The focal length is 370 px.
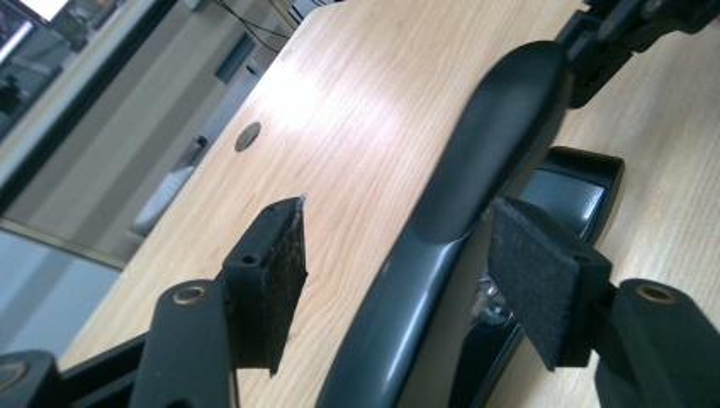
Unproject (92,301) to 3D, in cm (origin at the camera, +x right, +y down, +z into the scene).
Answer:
(-94.5, 34.4, 128.8)

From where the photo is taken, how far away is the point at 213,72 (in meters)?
1.468

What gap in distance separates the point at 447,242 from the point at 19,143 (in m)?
1.382

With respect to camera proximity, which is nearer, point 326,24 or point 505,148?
point 505,148

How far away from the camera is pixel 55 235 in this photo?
4.004 feet

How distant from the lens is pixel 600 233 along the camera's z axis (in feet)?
0.639

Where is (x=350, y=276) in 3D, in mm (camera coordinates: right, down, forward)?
(-8, 55, 279)

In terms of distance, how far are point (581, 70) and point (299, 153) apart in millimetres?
286

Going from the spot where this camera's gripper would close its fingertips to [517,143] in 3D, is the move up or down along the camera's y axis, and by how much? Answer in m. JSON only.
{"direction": "up", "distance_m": 0.030}

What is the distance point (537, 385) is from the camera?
7.03 inches

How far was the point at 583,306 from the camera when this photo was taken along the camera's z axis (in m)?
0.068

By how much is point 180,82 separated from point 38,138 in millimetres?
587

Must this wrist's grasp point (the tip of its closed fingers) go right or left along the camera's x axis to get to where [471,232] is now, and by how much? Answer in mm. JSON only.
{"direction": "right", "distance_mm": 30}

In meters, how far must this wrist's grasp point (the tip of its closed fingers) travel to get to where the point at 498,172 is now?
0.050

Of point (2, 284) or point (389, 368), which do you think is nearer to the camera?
point (389, 368)

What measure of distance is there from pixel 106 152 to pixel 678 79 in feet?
5.001

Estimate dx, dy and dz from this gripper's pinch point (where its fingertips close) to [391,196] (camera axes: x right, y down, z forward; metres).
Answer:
(0.015, -0.013, 0.181)

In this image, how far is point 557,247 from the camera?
0.238 feet

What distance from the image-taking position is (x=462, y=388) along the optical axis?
181 millimetres

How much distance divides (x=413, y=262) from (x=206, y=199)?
40.5 cm

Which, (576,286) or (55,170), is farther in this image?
(55,170)

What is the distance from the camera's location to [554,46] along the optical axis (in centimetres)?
14.5

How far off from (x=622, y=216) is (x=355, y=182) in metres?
0.197

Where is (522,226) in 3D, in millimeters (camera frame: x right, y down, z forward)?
(37, 5, 85)

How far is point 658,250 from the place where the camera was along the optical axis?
0.177m

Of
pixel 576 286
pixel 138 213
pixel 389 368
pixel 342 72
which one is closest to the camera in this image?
pixel 576 286

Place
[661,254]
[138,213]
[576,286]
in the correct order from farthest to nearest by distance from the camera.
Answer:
[138,213], [661,254], [576,286]
